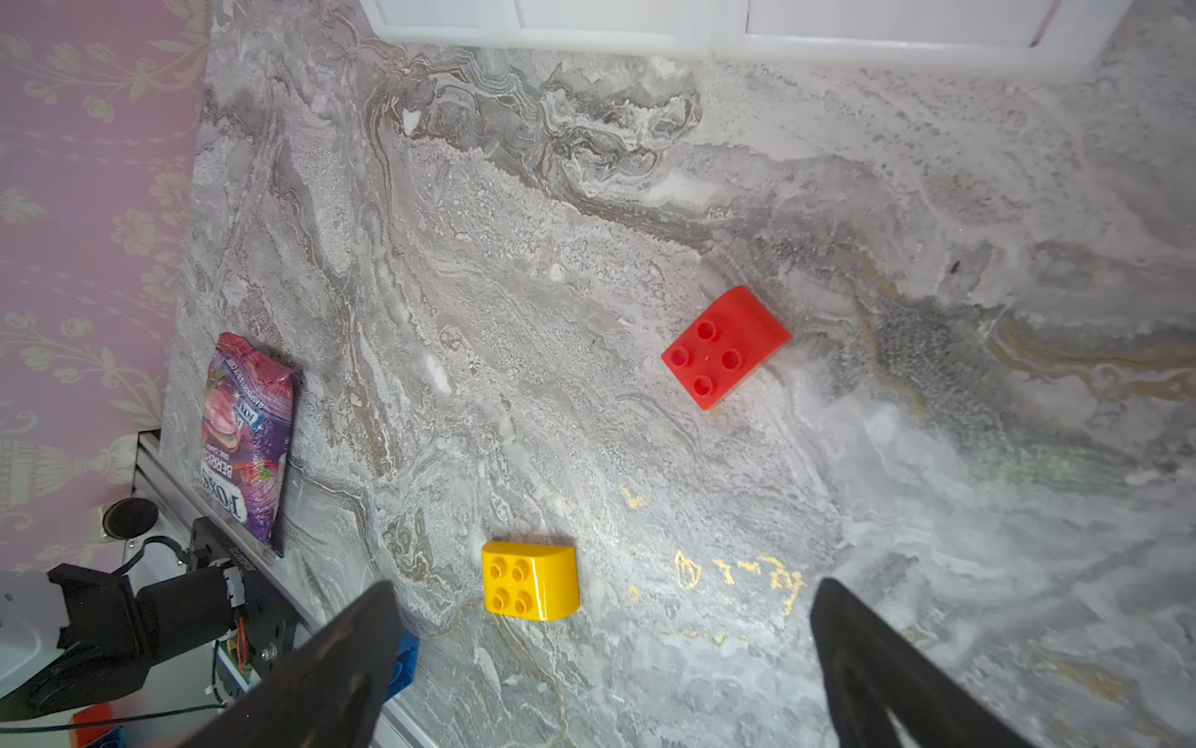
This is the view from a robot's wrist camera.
[request] When the red brick near (724, 346) is moved to the yellow brick near (530, 580), is the motion up or down in the image?
[reply] down
[request] Would the red brick near (724, 346) be too wide to fit between fingers spread 0.6 in apart?
[reply] yes
[request] Which way, left or right, should the red brick near (724, 346) be dragged across the image to reach the yellow brick near (530, 580)?
[reply] left
